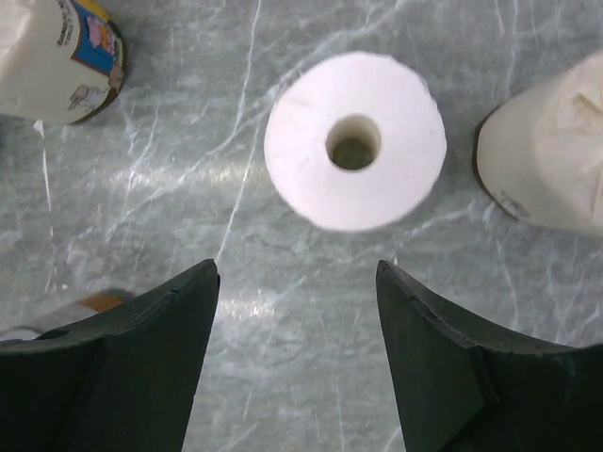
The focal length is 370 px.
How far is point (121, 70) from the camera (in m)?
0.335
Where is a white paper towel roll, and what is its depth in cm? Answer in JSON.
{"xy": [361, 112], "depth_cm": 22.8}
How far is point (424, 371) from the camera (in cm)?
8.5
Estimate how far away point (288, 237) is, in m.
0.344
